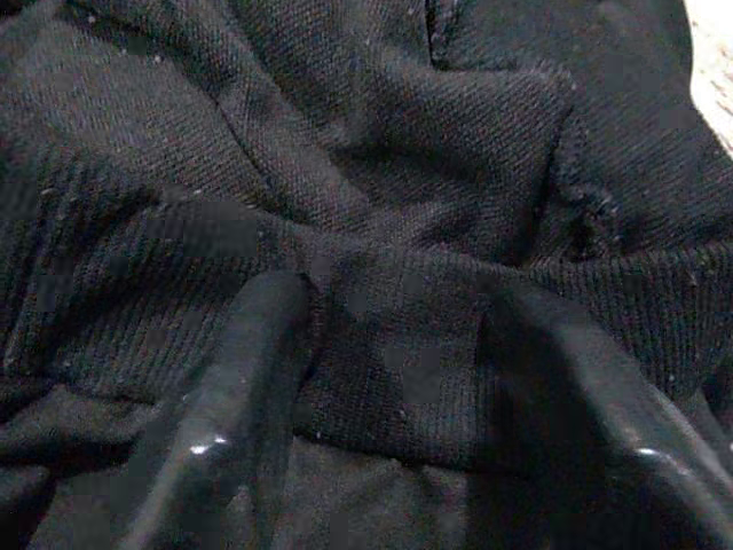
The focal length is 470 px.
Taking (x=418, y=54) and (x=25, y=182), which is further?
(x=418, y=54)

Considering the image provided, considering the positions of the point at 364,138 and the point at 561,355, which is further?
the point at 364,138

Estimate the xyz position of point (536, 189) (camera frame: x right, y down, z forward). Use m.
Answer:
(0.037, -0.019, 0.103)

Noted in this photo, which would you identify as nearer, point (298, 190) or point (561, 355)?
point (561, 355)

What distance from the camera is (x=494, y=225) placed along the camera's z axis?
0.349 ft

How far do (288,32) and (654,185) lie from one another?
0.09 metres

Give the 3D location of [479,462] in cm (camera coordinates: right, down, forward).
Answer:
(2.3, 3.9, 9.7)

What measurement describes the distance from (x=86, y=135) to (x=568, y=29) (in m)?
0.11

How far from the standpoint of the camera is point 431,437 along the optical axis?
3.88 inches

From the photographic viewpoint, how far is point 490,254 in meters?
0.11

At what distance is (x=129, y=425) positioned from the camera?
0.09 m

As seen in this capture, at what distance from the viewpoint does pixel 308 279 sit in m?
0.10

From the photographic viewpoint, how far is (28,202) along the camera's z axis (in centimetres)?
7.7

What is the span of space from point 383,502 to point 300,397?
29 mm

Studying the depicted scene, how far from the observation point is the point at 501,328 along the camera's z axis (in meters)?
0.10

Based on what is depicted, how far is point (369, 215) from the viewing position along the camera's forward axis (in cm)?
10.9

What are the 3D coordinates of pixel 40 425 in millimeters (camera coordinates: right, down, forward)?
(-63, 29, 90)

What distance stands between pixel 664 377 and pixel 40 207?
11.8 cm

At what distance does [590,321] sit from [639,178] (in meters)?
0.04

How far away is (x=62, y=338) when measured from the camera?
0.09 metres
